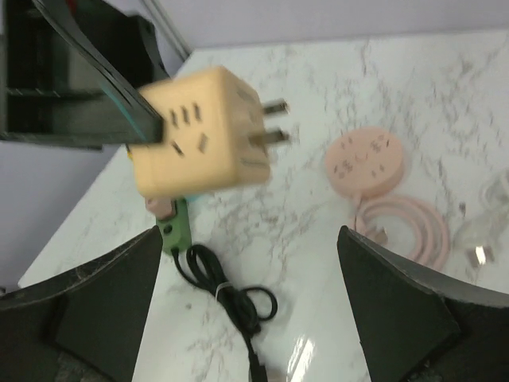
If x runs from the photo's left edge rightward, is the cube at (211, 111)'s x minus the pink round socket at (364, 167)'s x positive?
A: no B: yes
A: no
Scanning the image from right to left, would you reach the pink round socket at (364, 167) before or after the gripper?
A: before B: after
A: before
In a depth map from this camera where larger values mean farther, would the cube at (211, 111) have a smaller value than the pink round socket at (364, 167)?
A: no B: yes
B: yes
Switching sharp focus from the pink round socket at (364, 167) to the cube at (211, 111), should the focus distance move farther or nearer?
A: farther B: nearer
B: nearer
